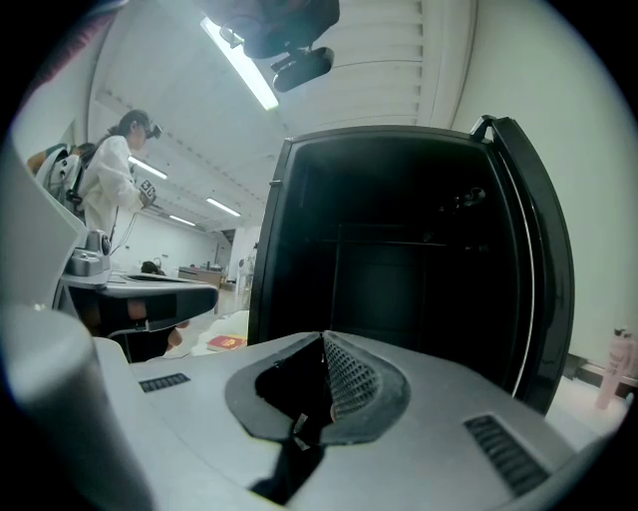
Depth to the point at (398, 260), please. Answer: About 17 inches.
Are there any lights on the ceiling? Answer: Yes, there are long bright strip lights on the ceiling.
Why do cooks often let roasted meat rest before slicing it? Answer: Resting helps the meat hold on to its juices when it is cut.
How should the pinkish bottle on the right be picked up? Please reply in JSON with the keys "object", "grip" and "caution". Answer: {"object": "pinkish bottle", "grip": "close gently around the middle of its body and keep it upright", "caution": "avoid squeezing hard or knocking it over"}
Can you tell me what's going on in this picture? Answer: A wide-angle gripper camera looks toward a large open black box-like appliance in a bright white room, with a person in a white top standing on the left.
